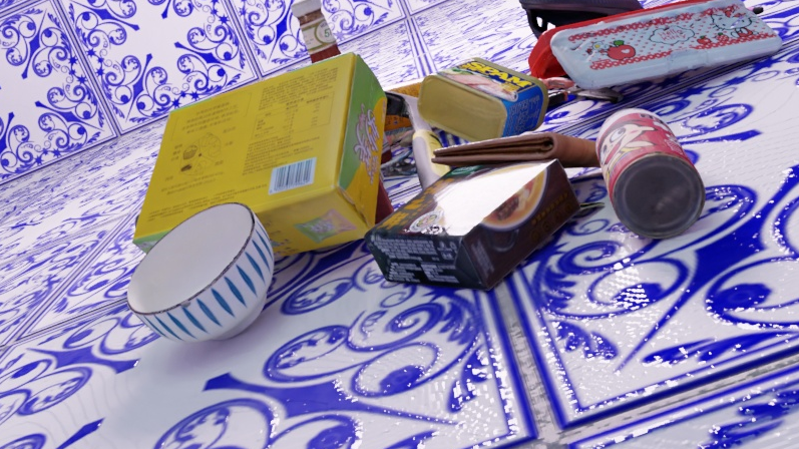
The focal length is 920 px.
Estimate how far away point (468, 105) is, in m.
1.04
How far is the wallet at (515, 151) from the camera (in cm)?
71.0
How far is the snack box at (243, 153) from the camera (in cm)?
81.0
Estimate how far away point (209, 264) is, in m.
0.67
